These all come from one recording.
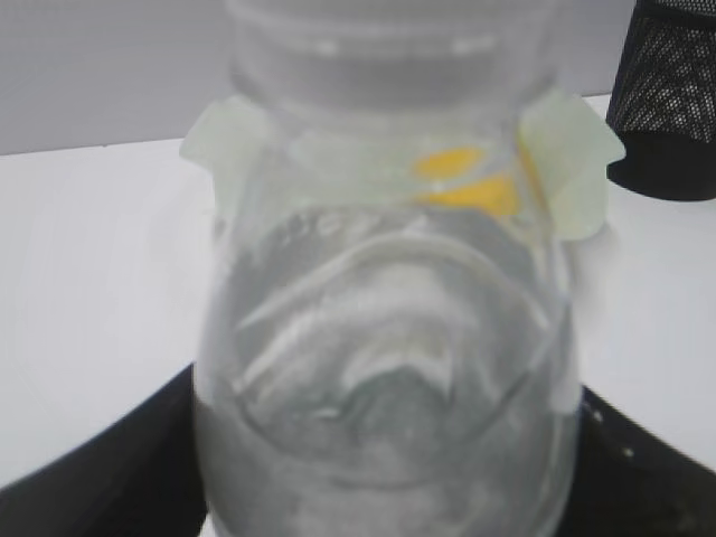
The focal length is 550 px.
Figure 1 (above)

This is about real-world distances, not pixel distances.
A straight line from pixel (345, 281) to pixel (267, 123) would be 133 mm long.
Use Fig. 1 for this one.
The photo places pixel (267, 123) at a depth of 340 mm.
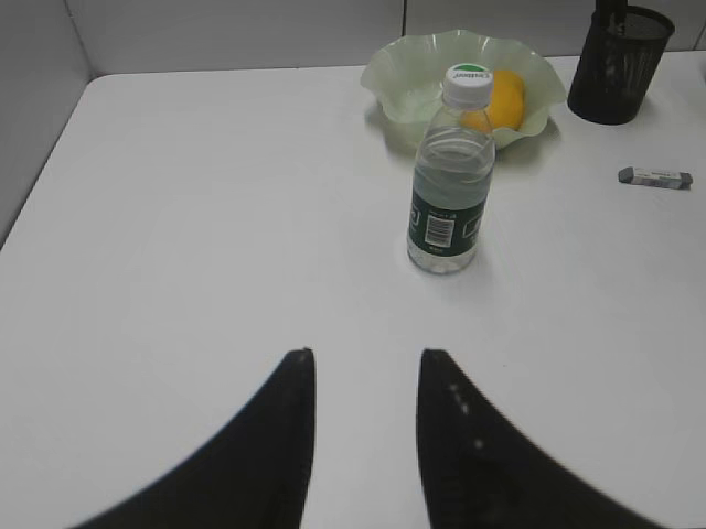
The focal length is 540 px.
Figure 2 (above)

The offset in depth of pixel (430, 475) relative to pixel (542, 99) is -474 mm.
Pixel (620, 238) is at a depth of 490 mm.
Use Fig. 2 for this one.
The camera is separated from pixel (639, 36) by 590 mm.
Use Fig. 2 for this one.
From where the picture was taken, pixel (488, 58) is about 645 mm away.
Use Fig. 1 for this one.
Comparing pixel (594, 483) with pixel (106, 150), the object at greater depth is pixel (106, 150).
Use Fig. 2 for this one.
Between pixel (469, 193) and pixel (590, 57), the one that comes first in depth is pixel (469, 193).
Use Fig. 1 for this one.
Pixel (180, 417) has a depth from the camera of 92 mm.
